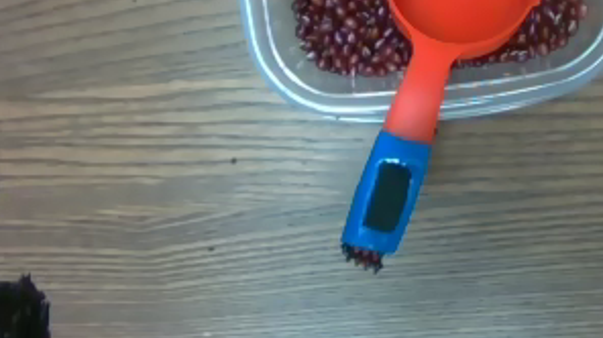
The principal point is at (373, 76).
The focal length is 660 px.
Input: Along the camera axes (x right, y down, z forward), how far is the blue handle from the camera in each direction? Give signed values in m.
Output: 0.005, 0.046, 0.256
